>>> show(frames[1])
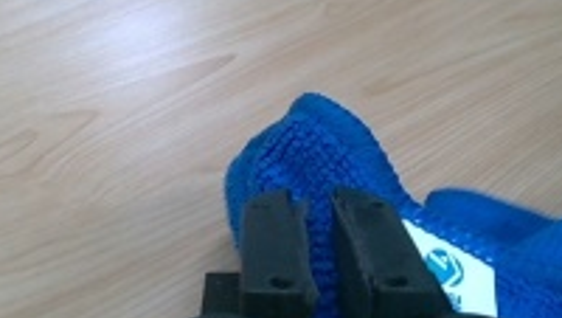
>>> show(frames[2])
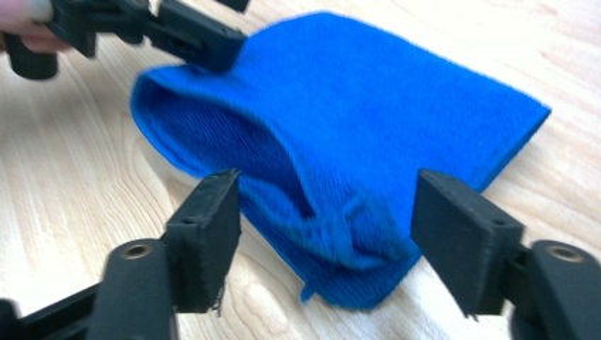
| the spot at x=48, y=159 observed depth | 19 centimeters |
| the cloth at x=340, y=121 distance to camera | 16 centimeters |
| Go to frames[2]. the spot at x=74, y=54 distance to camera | 26 centimeters |
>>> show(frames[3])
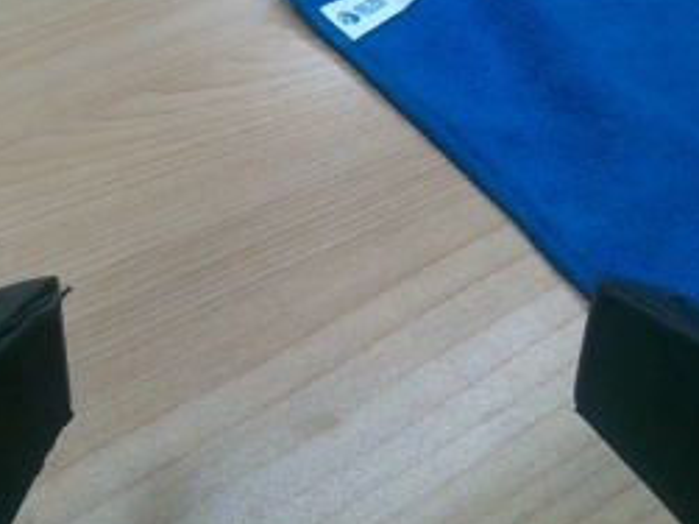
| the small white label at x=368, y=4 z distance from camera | 22 centimeters |
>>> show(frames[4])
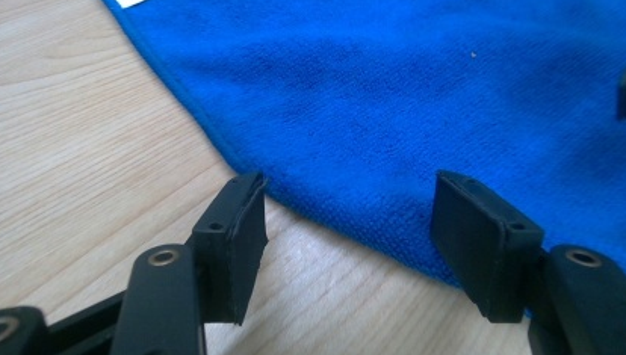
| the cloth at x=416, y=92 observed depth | 14 centimeters |
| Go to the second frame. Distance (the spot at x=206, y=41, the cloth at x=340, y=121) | 8 centimeters |
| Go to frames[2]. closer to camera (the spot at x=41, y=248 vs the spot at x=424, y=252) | The spot at x=424, y=252 |
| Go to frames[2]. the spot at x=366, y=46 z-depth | 18 centimeters |
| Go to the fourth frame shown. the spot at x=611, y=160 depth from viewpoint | 12 centimeters |
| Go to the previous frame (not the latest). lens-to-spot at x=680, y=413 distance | 8 centimeters |
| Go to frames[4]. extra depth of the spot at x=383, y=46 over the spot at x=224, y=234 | 9 centimeters |
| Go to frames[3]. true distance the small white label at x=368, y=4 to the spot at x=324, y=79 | 4 centimeters |
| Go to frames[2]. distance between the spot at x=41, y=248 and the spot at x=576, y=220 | 26 centimeters |
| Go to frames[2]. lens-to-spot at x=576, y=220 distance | 14 centimeters |
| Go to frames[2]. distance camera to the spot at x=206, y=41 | 14 centimeters |
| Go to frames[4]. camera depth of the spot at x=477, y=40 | 16 centimeters |
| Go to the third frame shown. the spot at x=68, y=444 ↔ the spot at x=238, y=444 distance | 4 centimeters |
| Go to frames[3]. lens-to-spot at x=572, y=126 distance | 19 centimeters |
